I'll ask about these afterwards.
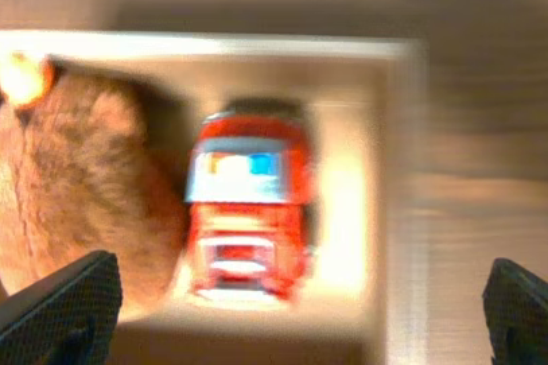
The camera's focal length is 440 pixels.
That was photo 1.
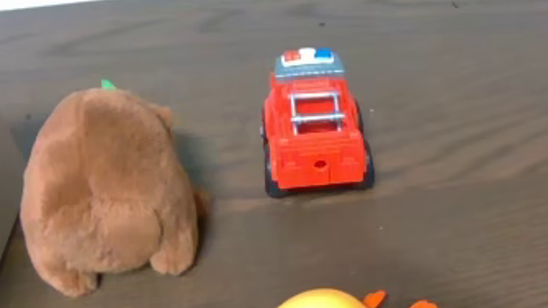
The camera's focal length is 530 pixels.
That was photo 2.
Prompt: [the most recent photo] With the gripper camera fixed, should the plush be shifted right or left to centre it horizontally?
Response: right

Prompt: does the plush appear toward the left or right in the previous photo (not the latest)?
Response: left

